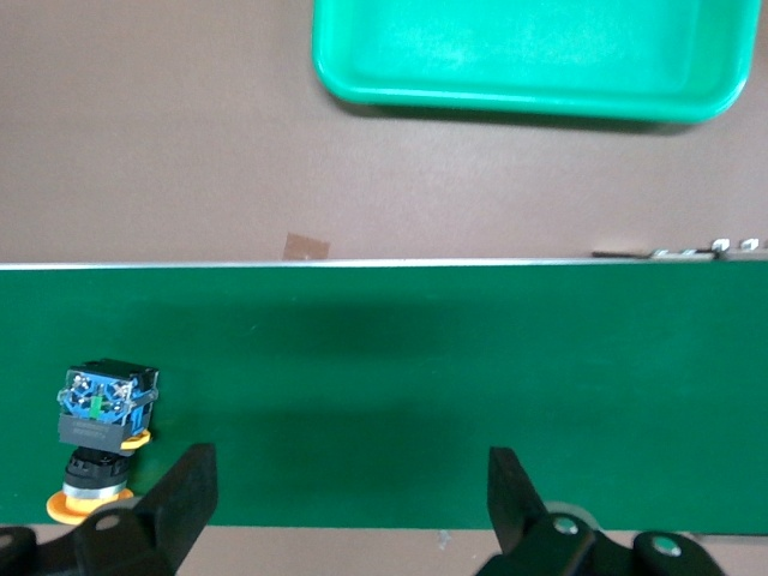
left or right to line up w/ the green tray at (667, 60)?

I'd say right.

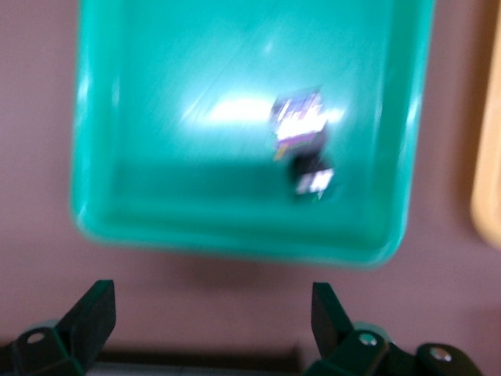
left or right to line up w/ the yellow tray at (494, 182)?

I'd say right.

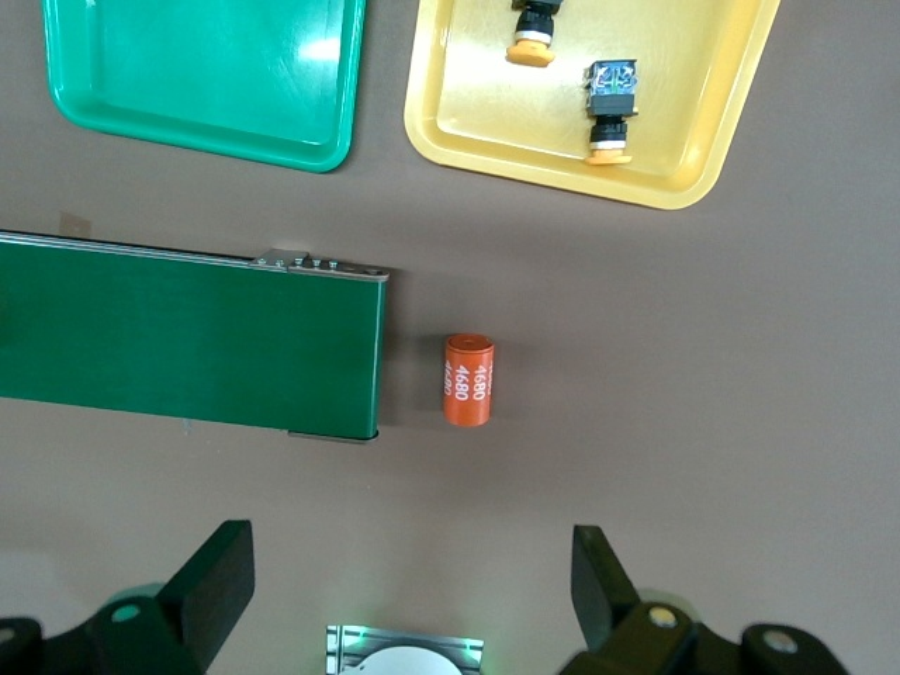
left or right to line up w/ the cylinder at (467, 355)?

I'd say right.

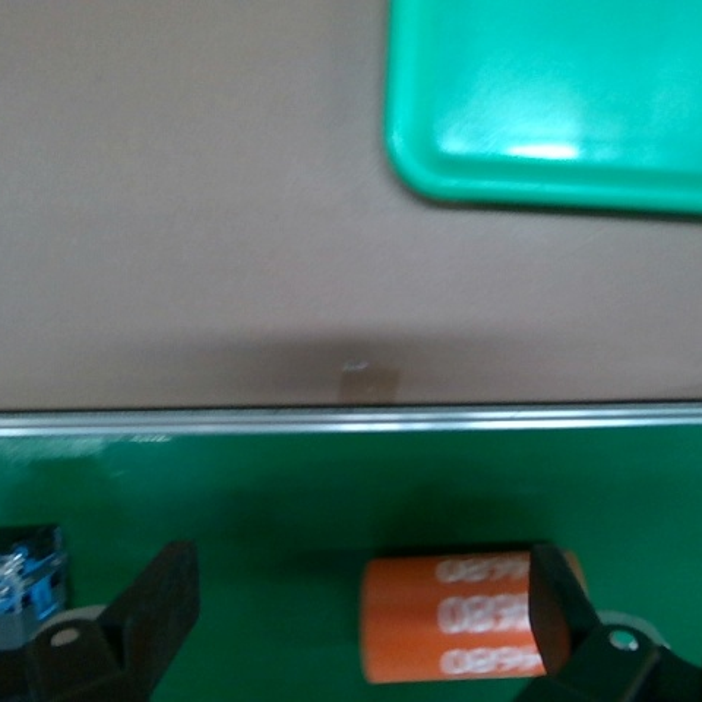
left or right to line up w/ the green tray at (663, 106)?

I'd say right.

